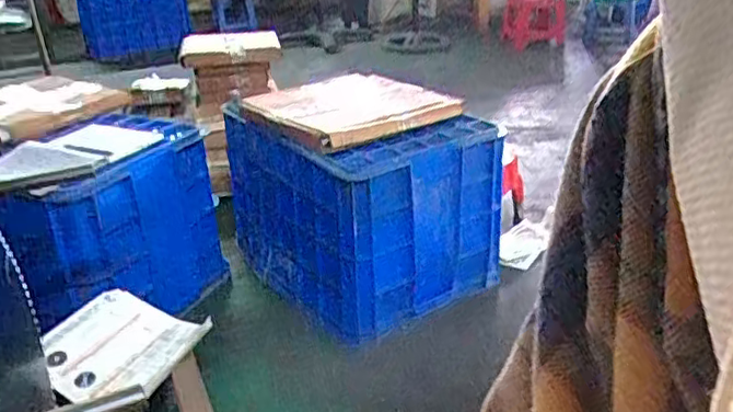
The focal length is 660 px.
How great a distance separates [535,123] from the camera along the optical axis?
8.156 feet

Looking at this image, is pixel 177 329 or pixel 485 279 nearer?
pixel 177 329

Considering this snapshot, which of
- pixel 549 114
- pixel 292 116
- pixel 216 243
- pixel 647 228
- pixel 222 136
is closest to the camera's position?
pixel 647 228

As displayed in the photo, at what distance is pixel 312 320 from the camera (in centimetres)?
131.4

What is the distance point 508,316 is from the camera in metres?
1.518

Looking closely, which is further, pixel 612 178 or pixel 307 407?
pixel 307 407

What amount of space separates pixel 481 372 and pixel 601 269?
4.204 ft

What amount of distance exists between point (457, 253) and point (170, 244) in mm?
641

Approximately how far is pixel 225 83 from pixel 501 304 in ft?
5.265

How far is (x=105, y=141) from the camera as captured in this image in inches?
61.40

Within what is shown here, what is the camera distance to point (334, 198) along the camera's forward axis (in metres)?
1.218

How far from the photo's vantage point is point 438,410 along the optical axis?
4.731ft

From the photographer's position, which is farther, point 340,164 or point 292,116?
point 292,116

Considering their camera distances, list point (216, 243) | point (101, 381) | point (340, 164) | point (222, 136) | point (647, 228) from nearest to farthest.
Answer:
point (647, 228)
point (101, 381)
point (340, 164)
point (216, 243)
point (222, 136)

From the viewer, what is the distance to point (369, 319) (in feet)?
4.438

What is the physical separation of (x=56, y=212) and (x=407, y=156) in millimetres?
668

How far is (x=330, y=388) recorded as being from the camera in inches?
52.90

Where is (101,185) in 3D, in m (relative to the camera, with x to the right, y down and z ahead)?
(-0.511, -0.039, 1.274)

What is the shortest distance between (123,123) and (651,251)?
5.192 feet

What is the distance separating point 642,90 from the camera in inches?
9.52

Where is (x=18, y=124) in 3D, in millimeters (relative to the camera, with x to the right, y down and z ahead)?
(-840, -196, 1593)

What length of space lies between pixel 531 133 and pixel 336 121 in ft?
3.784

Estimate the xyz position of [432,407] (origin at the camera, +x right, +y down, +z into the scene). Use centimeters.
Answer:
(14.4, 43.7, 143.9)
